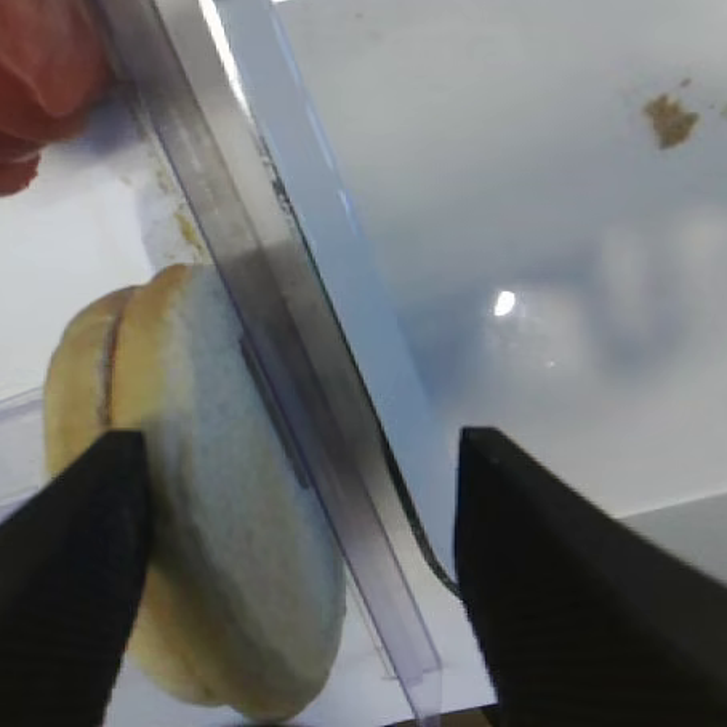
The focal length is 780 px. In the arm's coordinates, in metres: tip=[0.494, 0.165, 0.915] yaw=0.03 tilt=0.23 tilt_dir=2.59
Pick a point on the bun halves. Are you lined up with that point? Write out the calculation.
Bun halves: at (207, 521)
Spot straight below the gripper: (359, 337)
Gap right in the picture: about -0.017 m
Gap up in the picture: about -0.009 m
Picture right, in the arm's axes = (cos(yaw), sin(yaw)) = (cos(0.03), sin(0.03)) = (1.000, 0.030)
Picture up, in the arm's axes = (-sin(yaw), cos(yaw)) = (-0.030, 1.000)
Move = gap right * picture right + gap up * picture up = -0.017 * (1.000, 0.030) + (-0.009) * (-0.030, 1.000) = (-0.017, -0.010) m
New position = tip + move = (0.494, 0.165) + (-0.017, -0.010) = (0.477, 0.155) m
Length of the move = sqrt((-0.017)^2 + (-0.010)^2) = 0.01972 m
Lined up (within 0.02 m)? 0.01972 < 0.02, so yes
